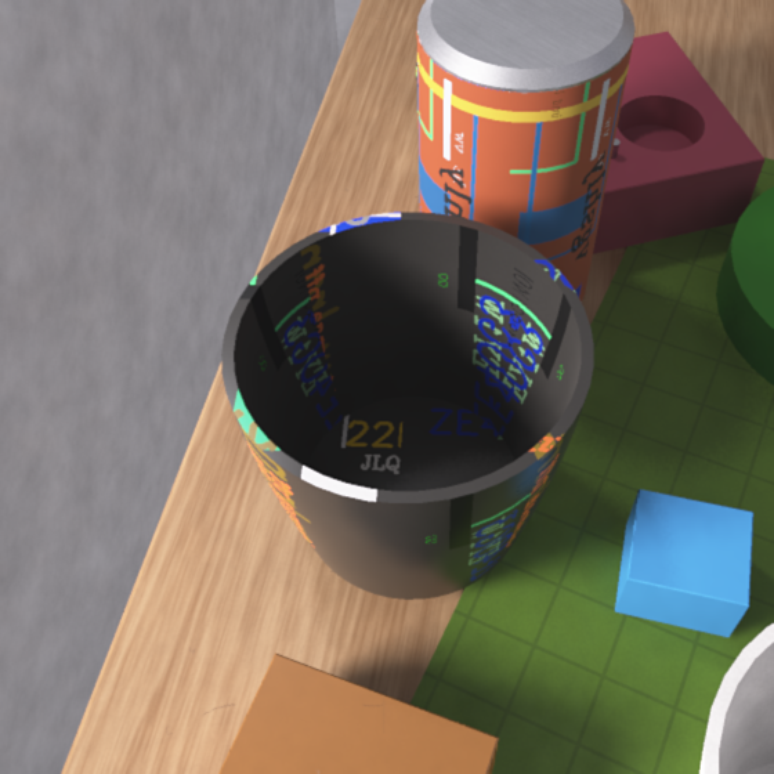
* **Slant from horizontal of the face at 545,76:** 45 degrees
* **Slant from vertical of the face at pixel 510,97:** 1 degree
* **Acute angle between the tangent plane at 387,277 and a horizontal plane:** 83 degrees
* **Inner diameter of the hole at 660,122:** 1.4 inches
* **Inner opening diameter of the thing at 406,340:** 3.7 inches
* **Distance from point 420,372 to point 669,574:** 4.3 inches
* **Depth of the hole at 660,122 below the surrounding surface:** 0.6 inches
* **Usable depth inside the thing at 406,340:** 3.0 inches
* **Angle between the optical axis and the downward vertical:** 36 degrees
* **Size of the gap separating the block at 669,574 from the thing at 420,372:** 1.1 inches
